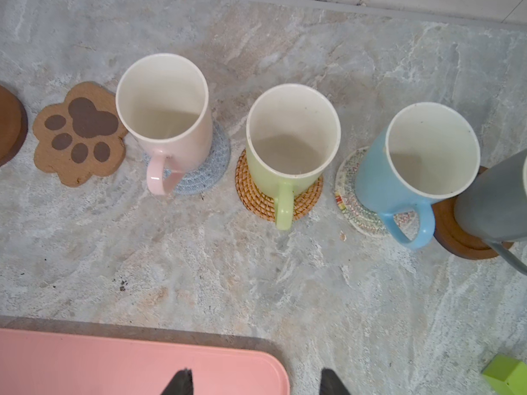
From the wrist camera view, is the small green block on the gripper's left side? True or false? -> False
What's the range from the camera to the paw coaster at (80, 133) in centimetres? -> 36.7 cm
To get my fingers lined up with the patterned coaster at (350, 200), which way and how far do I move sideways in centimetres? -> Right: 11.8 cm
Project the fingertip-to-patterned coaster at (350, 200) vector onto the approach axis: how long is it in centimetres? -> 26.0 cm
To aim at the paw coaster at (80, 133), where should the TCP go, across and up or down in centimetres? -> Left: 22.1 cm, up: 1.5 cm
how far ahead of the gripper tips is the small green block along its axis
(in centimetres) -> 13.4 cm
